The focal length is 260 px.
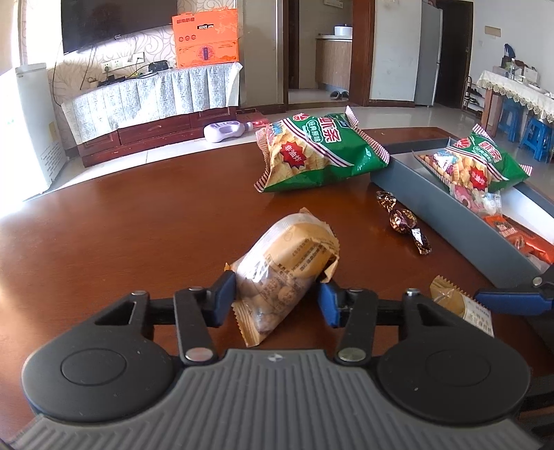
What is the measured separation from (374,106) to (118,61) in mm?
2600

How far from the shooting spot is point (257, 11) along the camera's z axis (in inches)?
63.31

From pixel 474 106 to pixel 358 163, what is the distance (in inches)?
184.66

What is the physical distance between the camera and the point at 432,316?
0.076 metres

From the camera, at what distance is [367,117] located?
2.175 meters

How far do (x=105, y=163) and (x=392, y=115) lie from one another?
260.5 cm

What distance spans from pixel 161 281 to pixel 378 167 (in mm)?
223

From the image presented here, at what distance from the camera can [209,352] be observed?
0.217 feet

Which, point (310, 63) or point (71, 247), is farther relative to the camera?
point (310, 63)

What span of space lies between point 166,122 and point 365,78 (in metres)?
2.070

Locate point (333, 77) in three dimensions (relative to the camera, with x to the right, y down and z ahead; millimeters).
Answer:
(750, -1832, 3026)

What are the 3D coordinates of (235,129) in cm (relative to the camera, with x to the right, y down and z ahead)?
(-26.7, -56.2, 161.3)

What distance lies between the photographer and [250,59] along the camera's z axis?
185.1cm

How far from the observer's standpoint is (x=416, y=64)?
2.479 meters

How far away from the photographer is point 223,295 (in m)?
0.113

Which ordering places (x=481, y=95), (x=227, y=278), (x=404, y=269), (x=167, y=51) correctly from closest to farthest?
(x=227, y=278) < (x=404, y=269) < (x=167, y=51) < (x=481, y=95)

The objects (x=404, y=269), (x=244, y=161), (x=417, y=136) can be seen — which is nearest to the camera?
(x=404, y=269)

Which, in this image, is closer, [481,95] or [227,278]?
[227,278]

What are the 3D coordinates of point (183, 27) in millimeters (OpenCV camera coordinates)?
(-571, -1157, 1203)

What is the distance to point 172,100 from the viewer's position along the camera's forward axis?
1.461 meters

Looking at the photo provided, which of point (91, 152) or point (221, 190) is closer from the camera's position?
point (221, 190)

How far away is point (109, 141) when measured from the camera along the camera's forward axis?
1432 mm

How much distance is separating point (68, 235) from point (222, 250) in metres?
0.182
